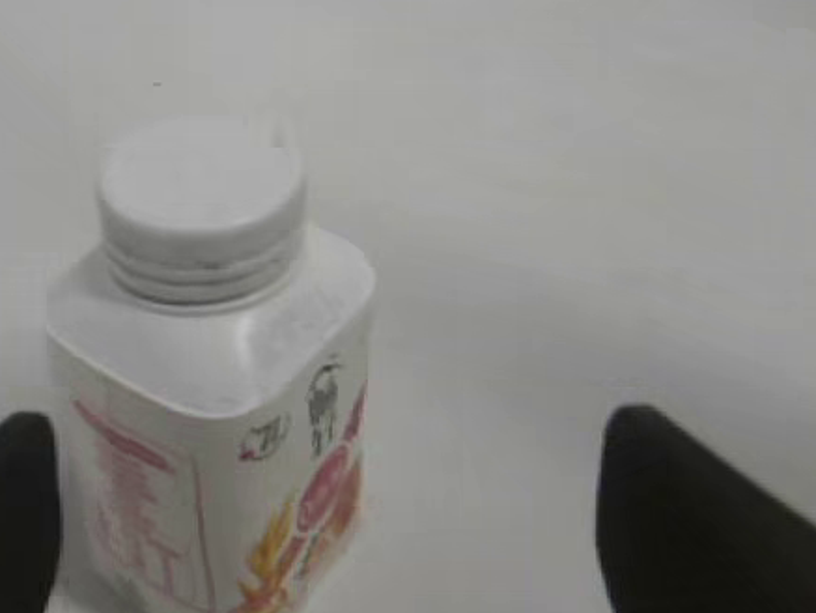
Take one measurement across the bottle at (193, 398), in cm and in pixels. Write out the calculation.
Actual span ≈ 6.8 cm
Edges: (54, 389), (363, 410)
Span in pixels = √((363 − 54)² + (410 − 389)²) = 310 px
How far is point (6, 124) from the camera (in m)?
0.380
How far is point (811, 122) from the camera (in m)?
0.386
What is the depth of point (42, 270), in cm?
31.3
